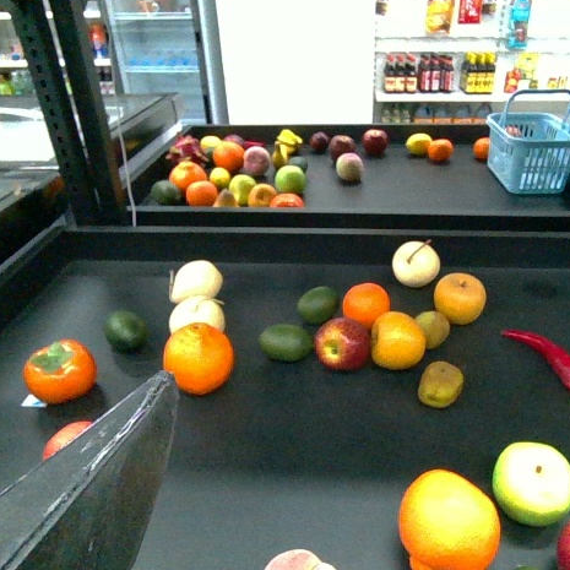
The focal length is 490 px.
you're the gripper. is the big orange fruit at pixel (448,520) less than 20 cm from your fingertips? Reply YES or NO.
NO.
